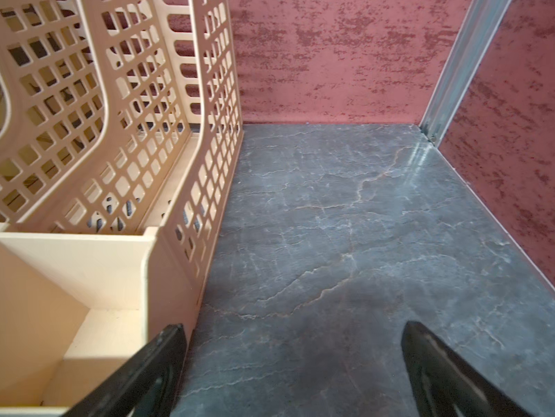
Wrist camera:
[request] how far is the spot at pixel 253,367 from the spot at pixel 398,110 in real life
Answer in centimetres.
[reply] roughly 45.2 centimetres
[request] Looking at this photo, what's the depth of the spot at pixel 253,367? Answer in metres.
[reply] Maybe 0.172 metres.
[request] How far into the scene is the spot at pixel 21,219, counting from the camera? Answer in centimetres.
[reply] Depth: 14.5 centimetres.
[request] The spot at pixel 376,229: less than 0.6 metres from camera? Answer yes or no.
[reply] Yes.
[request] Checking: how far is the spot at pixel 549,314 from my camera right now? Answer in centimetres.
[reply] It's about 18.9 centimetres away.
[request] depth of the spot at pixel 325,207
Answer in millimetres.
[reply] Approximately 276 millimetres.
